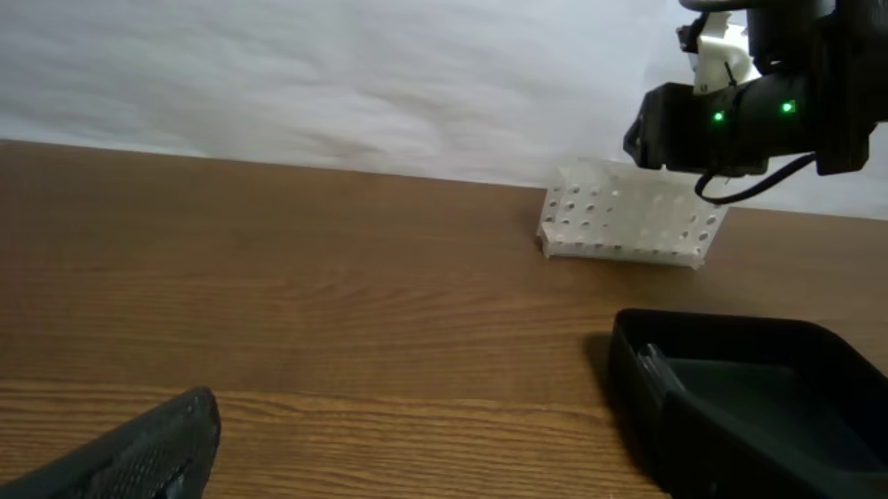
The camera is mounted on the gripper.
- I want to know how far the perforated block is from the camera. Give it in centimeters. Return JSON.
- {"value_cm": 46.4}
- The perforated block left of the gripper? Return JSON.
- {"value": false}
